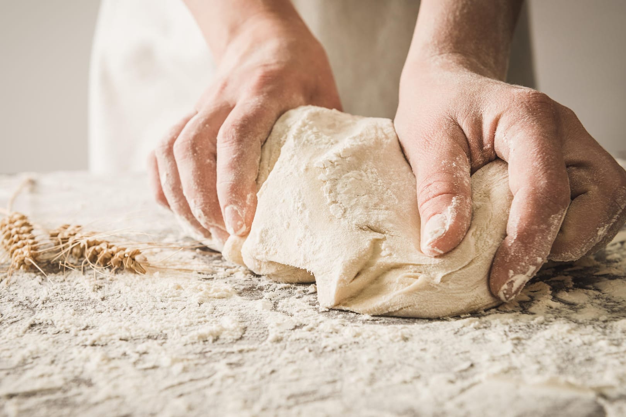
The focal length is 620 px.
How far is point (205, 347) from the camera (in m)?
0.343
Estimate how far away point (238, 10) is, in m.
0.602
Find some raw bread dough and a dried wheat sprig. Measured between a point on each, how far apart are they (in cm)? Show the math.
Raw bread dough: pixel (364, 221), depth ≈ 38.9 cm
Dried wheat sprig: pixel (94, 251), depth ≈ 46.9 cm
Offset across the image ≈ 19.7 cm
Depth offset = 46.9 - 38.9 = 8.0 cm
Straight-line distance = √(offset across the image² + depth offset²) = √(19.7² + 8.0²) = 21.3 cm
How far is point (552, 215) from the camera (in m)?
0.359
